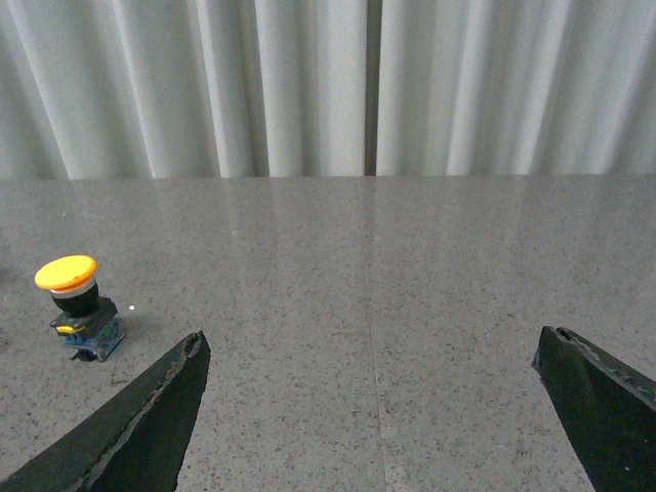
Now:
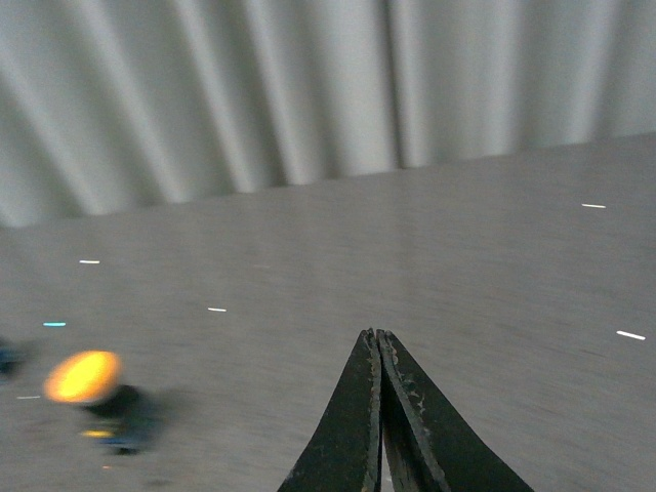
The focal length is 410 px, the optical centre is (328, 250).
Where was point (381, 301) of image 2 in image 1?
[339, 267]
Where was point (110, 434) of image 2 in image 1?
[78, 330]
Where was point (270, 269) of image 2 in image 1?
[240, 235]
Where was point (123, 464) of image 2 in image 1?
[82, 366]
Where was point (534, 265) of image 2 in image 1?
[474, 254]
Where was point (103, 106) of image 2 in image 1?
[101, 77]
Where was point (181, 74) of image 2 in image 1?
[182, 60]
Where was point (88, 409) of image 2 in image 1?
[60, 304]
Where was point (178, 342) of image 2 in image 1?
[146, 281]
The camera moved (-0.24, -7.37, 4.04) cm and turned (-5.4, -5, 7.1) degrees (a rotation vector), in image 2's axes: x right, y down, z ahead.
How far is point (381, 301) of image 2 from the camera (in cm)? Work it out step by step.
Same point in image 1: (339, 267)
Lens distortion: small
Corrected for the turn = (339, 267) rotated by (5.4, 5, -7.1) degrees = (375, 225)
Parallax in y = 225 − 301 = -76 px
Pixels from centre = 225 − 250 = -25 px
Depth = (focal length × move down − pixels from centre × move ahead) ÷ parallax = (410 × (-7.37) − (-25) × 4.04) ÷ (-76) = (-3021.7 − (-101)) ÷ (-76) = -2920.7 ÷ (-76) = 38.4 cm
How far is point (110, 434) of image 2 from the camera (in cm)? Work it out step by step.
Same point in image 1: (78, 330)
Lens distortion: small
Corrected for the turn = (78, 330) rotated by (5.4, 5, -7.1) degrees = (137, 314)
Parallax in y = 314 − 434 = -120 px
Pixels from centre = 314 − 250 = 64 px
Depth = (focal length × move down − pixels from centre × move ahead) ÷ parallax = (410 × (-7.37) − 64 × 4.04) ÷ (-120) = (-3021.7 − 258.56) ÷ (-120) = -3280.26 ÷ (-120) = 27.3 cm
